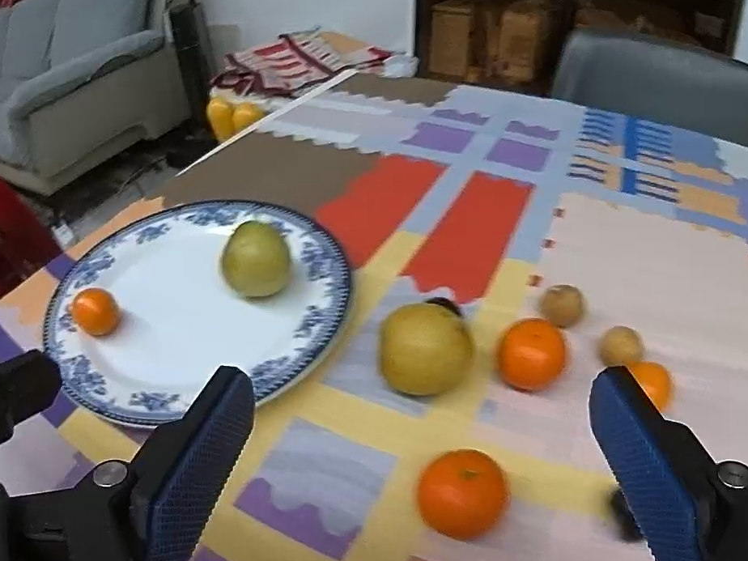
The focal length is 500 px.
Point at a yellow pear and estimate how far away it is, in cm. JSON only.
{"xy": [425, 349], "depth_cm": 23.6}
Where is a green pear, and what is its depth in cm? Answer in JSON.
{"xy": [255, 260], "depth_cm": 28.5}
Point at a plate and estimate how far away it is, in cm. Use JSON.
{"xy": [148, 396], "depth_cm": 23.0}
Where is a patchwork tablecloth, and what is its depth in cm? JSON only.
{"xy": [650, 258], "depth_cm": 36.6}
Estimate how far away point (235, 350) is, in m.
0.27
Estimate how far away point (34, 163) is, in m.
1.38
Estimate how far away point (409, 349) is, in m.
0.24
